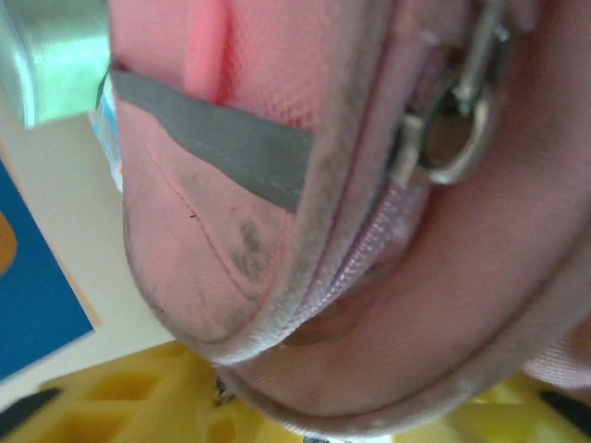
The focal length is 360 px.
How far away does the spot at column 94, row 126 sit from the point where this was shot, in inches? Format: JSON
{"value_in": 21.1}
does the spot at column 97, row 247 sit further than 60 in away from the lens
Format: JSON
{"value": false}
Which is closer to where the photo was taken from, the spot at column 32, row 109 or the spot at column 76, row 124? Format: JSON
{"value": "spot at column 32, row 109"}
